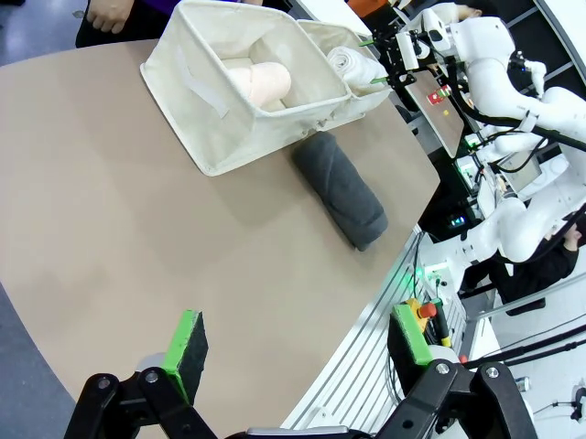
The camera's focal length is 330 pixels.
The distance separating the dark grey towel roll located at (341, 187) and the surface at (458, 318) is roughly eight hundred ninety-eight millimetres.
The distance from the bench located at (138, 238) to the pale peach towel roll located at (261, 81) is three hundred twelve millimetres.
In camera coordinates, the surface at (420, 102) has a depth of one thousand eight hundred forty-five millimetres.
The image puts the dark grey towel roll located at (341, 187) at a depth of five hundred fifty-two millimetres.
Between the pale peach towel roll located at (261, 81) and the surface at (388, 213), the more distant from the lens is the surface at (388, 213).
